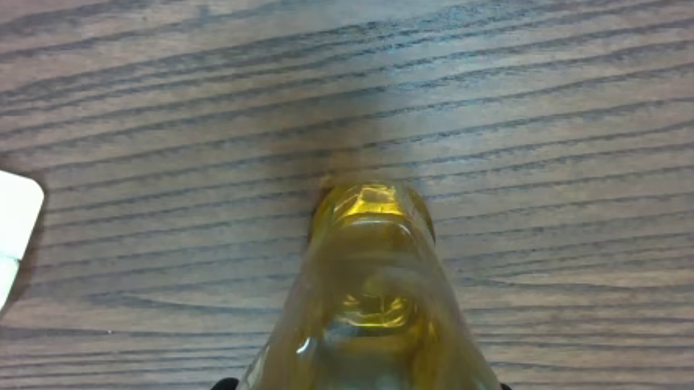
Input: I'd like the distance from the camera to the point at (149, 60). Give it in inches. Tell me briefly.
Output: About 7.1 inches from the camera.
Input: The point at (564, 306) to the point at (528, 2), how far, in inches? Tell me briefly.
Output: I'd say 4.6 inches.
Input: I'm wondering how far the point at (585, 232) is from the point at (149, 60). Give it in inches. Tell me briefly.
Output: About 6.8 inches apart.
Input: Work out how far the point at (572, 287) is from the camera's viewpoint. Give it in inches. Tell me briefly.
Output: That's 7.7 inches.
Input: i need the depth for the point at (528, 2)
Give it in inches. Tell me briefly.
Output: Estimated at 7.0 inches.
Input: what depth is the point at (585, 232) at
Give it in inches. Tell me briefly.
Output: The point at (585, 232) sits about 7.6 inches away.
